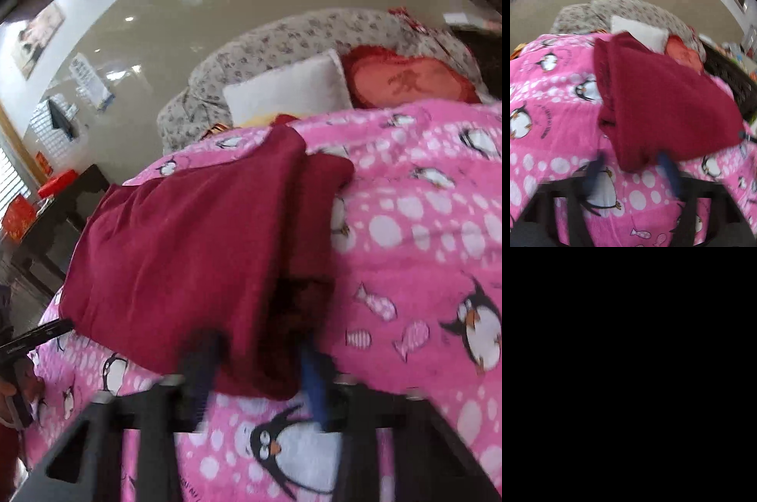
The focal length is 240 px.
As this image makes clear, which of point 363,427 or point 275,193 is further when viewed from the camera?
point 275,193

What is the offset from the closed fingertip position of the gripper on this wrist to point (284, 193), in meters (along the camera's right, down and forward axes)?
(0.016, -0.081, 0.004)

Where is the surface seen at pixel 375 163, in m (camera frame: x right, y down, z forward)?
(0.120, -0.087, 0.199)

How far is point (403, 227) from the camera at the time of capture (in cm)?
11.5

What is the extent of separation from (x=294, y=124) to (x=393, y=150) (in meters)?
0.225

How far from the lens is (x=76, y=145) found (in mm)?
1394

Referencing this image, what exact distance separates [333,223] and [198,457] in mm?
163

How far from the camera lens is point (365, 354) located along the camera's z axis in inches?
3.68

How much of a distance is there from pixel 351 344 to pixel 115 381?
20.7 centimetres

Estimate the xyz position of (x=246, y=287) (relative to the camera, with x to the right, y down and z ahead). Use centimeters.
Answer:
(-0.2, 1.7, 11.1)

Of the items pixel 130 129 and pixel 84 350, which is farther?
pixel 130 129

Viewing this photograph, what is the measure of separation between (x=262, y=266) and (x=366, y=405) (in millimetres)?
73

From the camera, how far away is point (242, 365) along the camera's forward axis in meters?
0.093

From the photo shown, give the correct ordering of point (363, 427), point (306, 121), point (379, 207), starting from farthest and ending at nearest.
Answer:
point (306, 121)
point (379, 207)
point (363, 427)

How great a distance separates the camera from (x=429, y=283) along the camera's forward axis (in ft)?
0.309

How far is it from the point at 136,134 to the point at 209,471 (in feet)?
5.337

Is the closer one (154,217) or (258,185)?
(258,185)

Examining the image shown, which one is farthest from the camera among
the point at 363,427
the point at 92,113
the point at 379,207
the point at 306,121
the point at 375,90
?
the point at 92,113

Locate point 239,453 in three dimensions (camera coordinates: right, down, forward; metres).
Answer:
(-0.006, 0.106, 0.093)

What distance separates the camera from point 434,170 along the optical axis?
15.1cm

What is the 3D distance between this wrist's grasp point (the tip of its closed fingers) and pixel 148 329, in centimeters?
7.2

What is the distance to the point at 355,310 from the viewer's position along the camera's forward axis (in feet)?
0.346

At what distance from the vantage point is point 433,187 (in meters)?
0.130

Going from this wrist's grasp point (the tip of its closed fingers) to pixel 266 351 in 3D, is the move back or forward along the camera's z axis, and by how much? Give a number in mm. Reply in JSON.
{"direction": "back", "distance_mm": 25}

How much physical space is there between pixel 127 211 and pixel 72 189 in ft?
5.339

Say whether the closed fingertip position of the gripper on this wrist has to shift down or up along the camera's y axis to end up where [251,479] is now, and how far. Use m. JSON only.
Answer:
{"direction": "down", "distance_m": 0.067}

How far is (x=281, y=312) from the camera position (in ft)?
0.354
